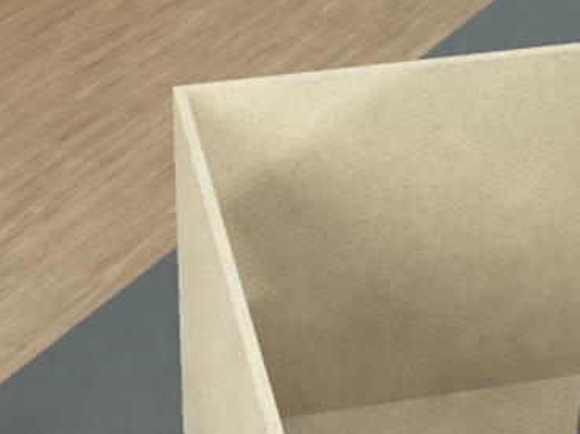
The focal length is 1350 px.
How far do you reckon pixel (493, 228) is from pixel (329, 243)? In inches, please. 3.2 inches.
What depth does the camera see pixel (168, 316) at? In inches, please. 30.3 inches.
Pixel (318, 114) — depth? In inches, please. 23.0 inches.
